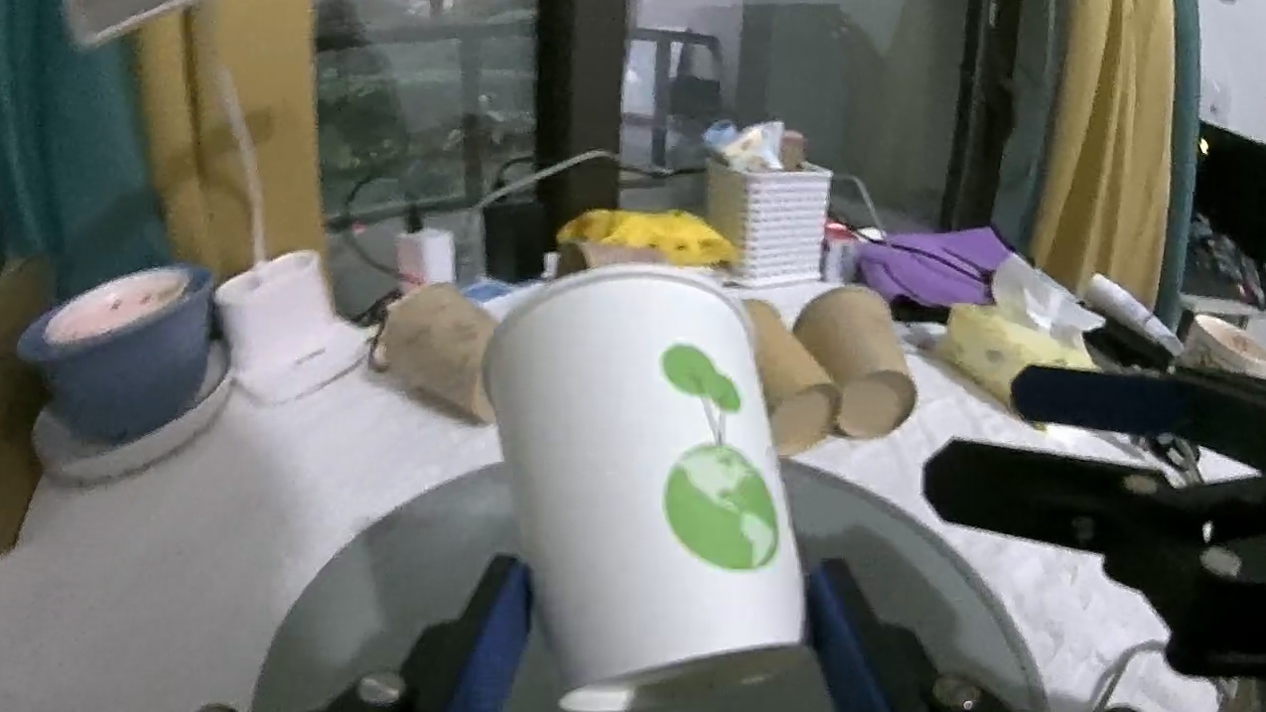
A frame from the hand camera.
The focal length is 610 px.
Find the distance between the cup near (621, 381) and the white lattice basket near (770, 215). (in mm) 483 mm.
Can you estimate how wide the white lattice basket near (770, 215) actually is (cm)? 11.6 cm.
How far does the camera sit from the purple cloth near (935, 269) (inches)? 22.1 in.
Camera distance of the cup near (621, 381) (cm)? 11.8 cm.
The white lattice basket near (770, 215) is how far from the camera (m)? 0.549 m.
